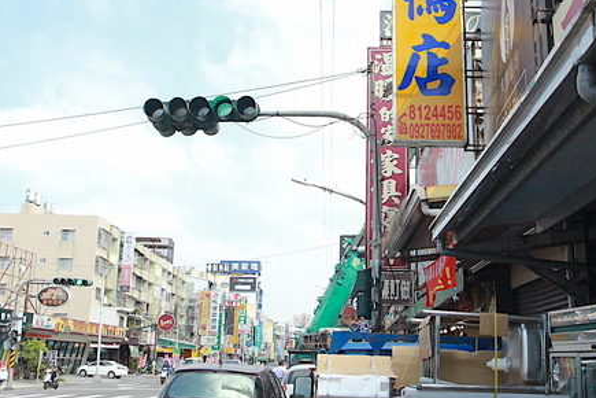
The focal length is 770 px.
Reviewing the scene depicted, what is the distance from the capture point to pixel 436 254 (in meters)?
13.8

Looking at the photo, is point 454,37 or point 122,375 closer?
point 454,37

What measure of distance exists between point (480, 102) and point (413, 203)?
1988mm

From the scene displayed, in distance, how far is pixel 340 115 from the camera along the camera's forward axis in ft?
50.7

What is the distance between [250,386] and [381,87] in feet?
46.6

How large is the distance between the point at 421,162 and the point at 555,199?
12.0 meters

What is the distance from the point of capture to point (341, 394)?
5.94 meters

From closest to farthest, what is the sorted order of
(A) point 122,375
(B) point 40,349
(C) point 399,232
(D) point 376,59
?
1. (C) point 399,232
2. (D) point 376,59
3. (B) point 40,349
4. (A) point 122,375

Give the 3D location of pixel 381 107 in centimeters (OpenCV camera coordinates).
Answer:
(251, -268, 2266)

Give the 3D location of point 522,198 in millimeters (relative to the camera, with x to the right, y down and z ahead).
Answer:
(2387, -6, 7989)

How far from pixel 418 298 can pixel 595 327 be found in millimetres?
15054

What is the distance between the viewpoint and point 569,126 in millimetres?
5561

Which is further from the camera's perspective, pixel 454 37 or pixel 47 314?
pixel 47 314

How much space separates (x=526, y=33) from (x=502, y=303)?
699 cm

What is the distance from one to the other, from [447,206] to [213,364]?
3.73m

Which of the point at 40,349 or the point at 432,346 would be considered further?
the point at 40,349

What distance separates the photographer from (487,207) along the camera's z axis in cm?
843

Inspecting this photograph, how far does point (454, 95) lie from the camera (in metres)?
10.8

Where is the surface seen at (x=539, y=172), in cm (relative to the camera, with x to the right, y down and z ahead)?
(220, -24, 686)

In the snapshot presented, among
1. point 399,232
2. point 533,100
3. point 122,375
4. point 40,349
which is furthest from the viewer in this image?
point 122,375

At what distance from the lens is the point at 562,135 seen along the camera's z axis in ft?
18.8

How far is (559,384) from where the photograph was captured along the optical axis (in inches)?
298

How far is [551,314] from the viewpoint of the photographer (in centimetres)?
814
